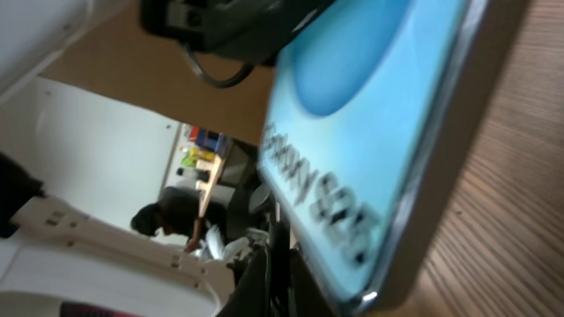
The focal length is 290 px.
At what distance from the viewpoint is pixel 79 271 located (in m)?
0.224

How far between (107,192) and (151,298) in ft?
9.451

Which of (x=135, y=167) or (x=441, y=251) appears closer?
(x=441, y=251)

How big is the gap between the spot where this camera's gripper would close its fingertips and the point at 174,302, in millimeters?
214

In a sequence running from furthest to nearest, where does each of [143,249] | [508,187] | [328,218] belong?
[143,249] → [508,187] → [328,218]

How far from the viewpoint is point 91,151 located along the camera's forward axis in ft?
8.452

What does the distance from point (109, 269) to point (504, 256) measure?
31.4 cm

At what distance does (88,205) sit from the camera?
2.712m

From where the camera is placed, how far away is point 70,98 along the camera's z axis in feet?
7.984

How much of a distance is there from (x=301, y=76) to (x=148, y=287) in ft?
0.826

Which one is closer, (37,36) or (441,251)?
(37,36)

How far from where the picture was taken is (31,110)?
2434mm

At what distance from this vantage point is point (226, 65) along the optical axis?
71.7 centimetres

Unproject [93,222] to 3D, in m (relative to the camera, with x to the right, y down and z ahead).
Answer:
(-0.162, 0.057, 0.248)

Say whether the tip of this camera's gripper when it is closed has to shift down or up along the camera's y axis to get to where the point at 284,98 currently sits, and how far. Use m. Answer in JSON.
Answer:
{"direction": "up", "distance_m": 0.052}

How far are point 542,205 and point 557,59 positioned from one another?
115 mm

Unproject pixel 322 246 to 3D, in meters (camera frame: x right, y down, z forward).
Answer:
(0.008, 0.016, 0.051)

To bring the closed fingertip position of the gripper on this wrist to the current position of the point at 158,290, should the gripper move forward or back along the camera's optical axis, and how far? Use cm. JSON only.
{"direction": "forward", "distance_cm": 15.6}

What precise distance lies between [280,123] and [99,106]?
9.477ft

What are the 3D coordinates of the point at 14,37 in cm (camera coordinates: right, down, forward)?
(-15.0, -6.8, 16.0)

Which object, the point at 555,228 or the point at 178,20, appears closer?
the point at 178,20

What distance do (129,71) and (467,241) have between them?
76.9cm

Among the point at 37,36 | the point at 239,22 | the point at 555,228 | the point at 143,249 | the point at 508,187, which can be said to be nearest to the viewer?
the point at 239,22

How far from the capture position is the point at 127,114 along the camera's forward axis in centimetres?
250.6

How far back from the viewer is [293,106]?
0.074m

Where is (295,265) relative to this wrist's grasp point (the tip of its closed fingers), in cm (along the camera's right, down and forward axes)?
(0.5, -0.6, -1.7)

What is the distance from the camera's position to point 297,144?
0.069 metres
